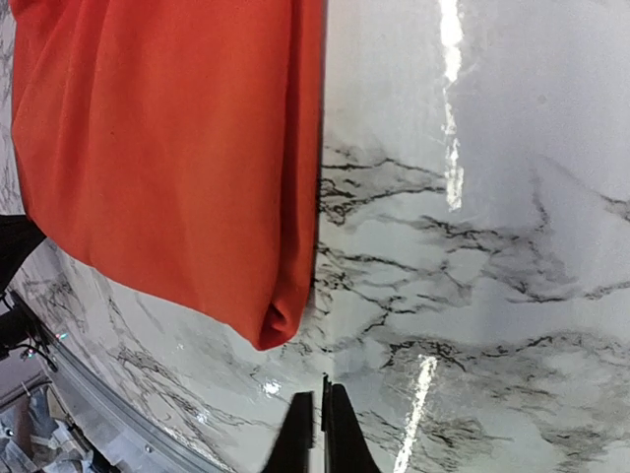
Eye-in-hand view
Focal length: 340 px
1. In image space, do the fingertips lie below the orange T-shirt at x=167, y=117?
yes
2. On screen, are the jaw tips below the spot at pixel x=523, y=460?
no
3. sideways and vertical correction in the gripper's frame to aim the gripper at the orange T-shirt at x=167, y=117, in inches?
left by 1.9; up by 3.1
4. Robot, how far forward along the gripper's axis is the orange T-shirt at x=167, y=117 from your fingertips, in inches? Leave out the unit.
1.9
